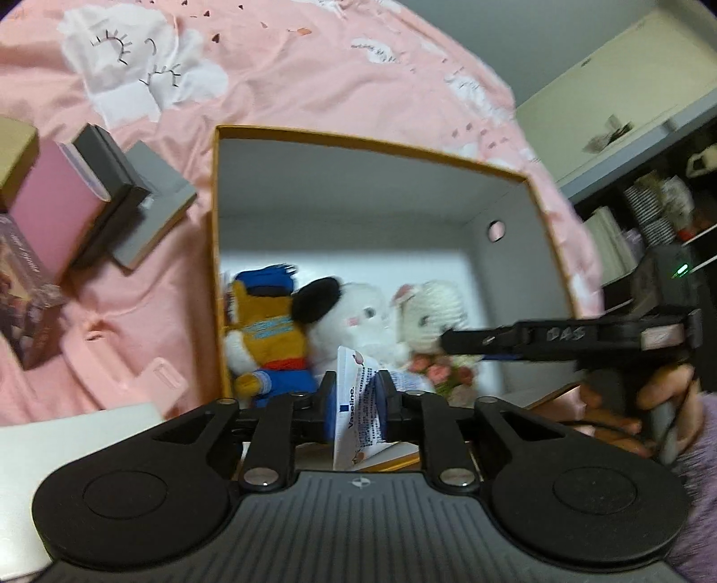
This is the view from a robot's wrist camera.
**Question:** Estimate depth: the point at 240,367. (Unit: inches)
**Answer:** 7.6

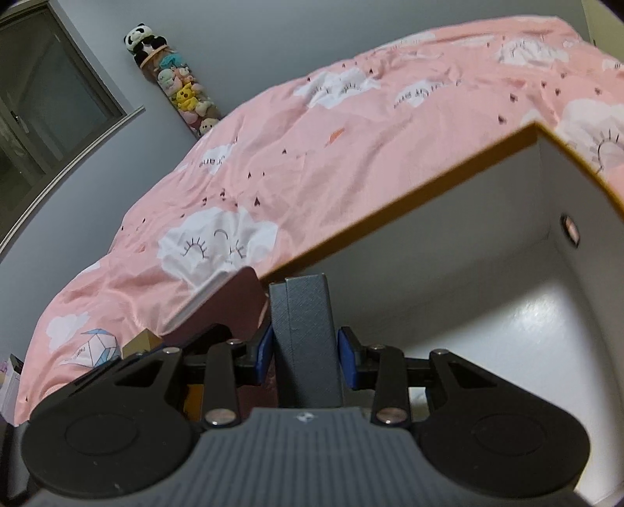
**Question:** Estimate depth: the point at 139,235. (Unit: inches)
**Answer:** 24.5

